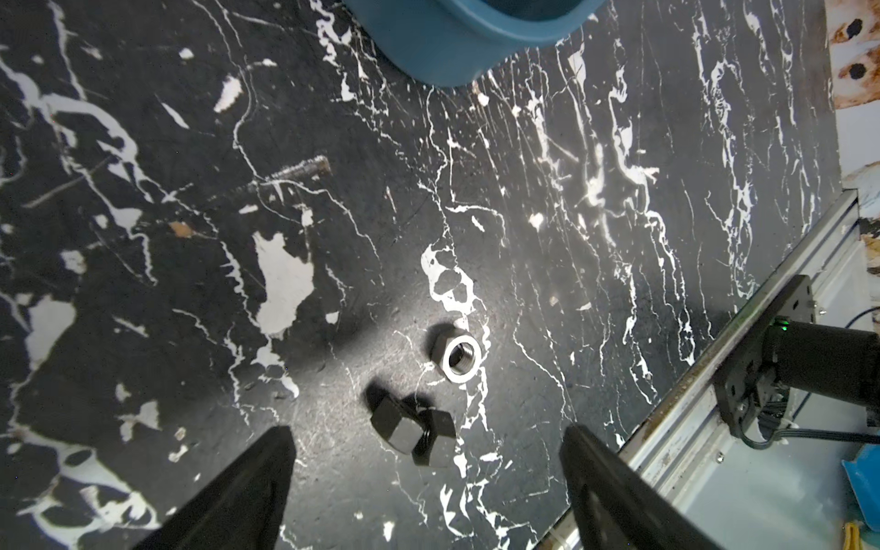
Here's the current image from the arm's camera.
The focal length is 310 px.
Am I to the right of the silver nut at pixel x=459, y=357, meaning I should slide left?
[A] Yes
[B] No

B

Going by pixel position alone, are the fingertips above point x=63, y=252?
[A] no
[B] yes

A

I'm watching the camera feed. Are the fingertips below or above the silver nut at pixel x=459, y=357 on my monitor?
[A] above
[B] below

B

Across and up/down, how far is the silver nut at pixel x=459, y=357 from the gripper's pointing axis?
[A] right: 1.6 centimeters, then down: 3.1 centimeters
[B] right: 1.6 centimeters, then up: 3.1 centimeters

A

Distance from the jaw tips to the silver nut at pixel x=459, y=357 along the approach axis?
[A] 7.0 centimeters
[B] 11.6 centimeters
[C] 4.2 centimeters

A

